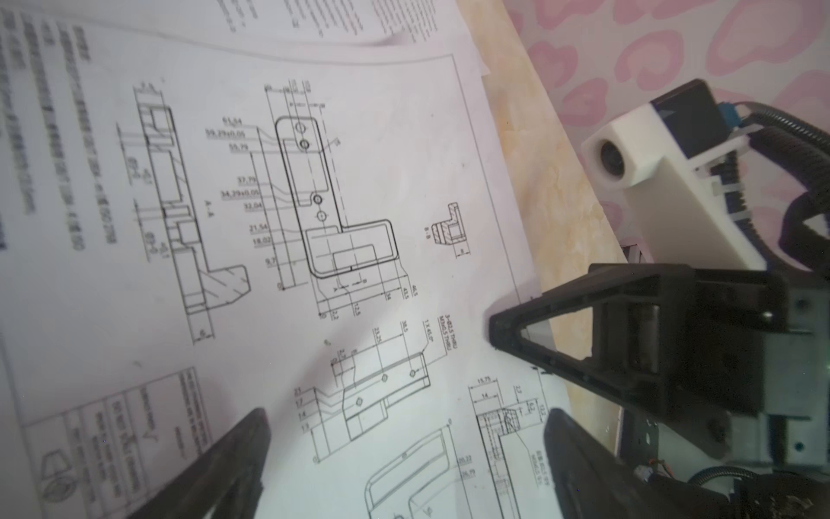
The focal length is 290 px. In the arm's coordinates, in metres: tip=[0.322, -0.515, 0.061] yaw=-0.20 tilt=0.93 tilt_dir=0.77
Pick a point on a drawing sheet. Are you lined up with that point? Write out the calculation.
Drawing sheet: at (263, 242)
Going straight down, the gripper lands at: (343, 406)
Error right in the picture ≈ -0.039 m
Error up in the picture ≈ 0.061 m
Picture right, in the arm's axes = (cos(yaw), sin(yaw)) = (cos(-0.20), sin(-0.20)) = (0.980, -0.199)
Picture up, in the arm's axes = (-sin(yaw), cos(yaw)) = (0.199, 0.980)
Move = error right · picture right + error up · picture up = -0.039 · (0.980, -0.199) + 0.061 · (0.199, 0.980) = (-0.026, 0.068) m
New position = tip + move = (0.322, -0.515) + (-0.026, 0.068) = (0.296, -0.447) m
Distance to move = √((-0.026)² + 0.068²) = 0.073 m
Lined up (within 0.02 m)? 0.073 ≥ 0.02, so no
